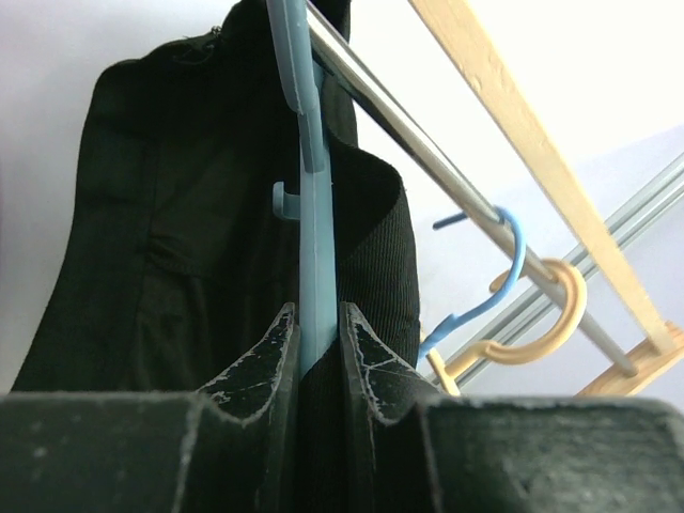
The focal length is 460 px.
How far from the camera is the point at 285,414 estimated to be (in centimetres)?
7.4

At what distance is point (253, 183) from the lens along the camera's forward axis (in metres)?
0.261

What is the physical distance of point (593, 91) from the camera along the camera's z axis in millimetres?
478

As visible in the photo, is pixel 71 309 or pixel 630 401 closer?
pixel 630 401

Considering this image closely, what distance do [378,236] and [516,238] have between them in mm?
80

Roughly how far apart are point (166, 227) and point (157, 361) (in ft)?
0.260

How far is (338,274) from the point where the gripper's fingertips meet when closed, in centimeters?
1.3

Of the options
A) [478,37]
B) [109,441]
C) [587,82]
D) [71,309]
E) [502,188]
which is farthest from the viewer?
[502,188]

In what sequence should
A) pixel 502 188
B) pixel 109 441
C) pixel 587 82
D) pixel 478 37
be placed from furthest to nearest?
pixel 502 188, pixel 587 82, pixel 478 37, pixel 109 441

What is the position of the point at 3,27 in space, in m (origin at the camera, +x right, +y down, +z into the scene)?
(-0.205, -0.139, 0.271)

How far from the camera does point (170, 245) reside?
0.269m

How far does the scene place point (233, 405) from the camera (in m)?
0.071

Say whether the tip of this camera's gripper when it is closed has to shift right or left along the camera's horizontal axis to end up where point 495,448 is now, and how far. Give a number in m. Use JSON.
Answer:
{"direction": "right", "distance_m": 0.017}

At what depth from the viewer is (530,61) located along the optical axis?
1.432ft

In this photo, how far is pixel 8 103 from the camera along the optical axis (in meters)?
0.293

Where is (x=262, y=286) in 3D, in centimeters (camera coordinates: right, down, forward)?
(-4.7, 1.8, 27.0)

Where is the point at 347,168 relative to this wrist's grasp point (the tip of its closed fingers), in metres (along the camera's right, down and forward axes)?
(0.008, -0.047, 0.008)

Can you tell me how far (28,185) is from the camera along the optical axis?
12.77 inches

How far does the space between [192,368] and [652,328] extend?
30.0 cm

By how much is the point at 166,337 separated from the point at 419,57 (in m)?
0.325

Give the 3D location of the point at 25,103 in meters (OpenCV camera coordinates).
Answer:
(-0.210, -0.102, 0.297)

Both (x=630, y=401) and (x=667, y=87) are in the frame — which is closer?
(x=630, y=401)

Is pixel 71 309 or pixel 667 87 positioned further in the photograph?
pixel 667 87

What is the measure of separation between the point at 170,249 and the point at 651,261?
0.556 meters

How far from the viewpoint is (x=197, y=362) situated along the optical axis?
0.899 ft

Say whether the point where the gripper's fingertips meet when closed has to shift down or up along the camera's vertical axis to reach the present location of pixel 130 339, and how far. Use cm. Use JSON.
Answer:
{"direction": "down", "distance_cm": 3.0}

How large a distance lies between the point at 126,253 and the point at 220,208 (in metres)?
0.061
